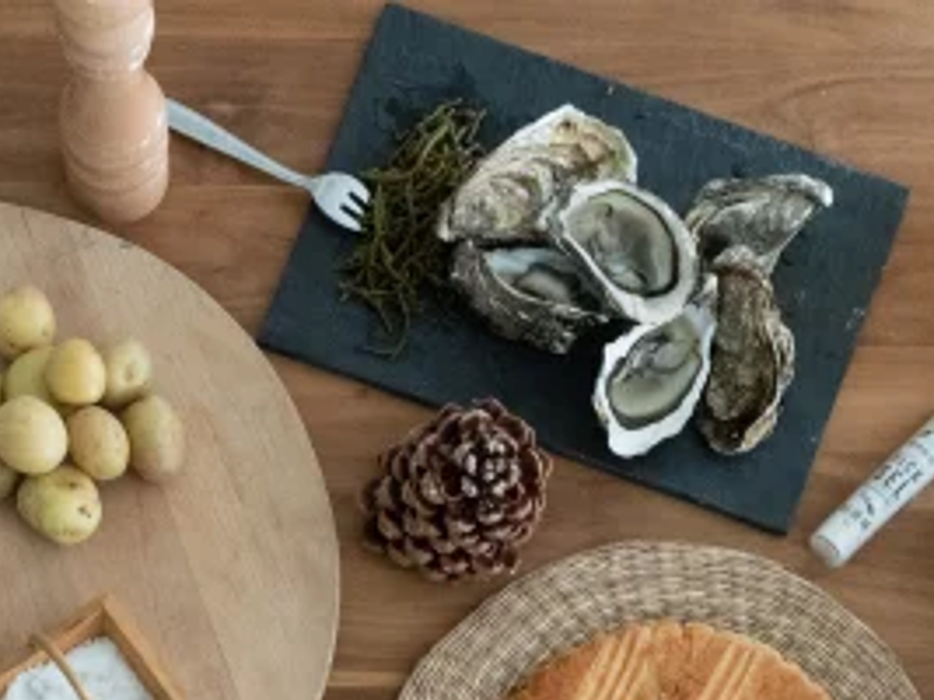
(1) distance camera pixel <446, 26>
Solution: 1.75m.
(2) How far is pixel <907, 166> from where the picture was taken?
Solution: 1.75m.
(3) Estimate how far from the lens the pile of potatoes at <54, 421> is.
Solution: 1.59m.
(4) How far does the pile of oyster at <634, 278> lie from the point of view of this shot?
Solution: 1.64m.
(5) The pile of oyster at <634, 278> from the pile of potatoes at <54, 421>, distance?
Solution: 0.36m.
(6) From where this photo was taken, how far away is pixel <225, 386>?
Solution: 1.65m.
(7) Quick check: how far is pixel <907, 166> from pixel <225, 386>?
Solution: 0.48m.
